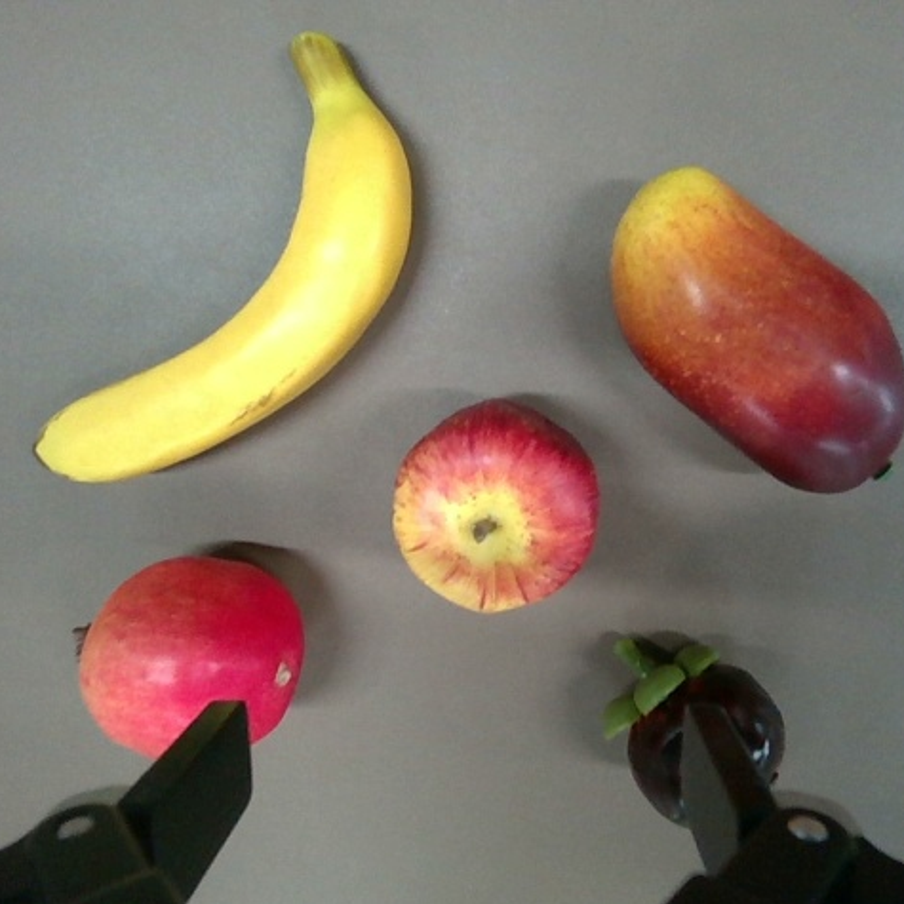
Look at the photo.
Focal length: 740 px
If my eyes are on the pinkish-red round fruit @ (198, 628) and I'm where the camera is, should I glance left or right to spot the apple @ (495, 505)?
Right

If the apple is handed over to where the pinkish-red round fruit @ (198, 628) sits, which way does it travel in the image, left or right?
Left

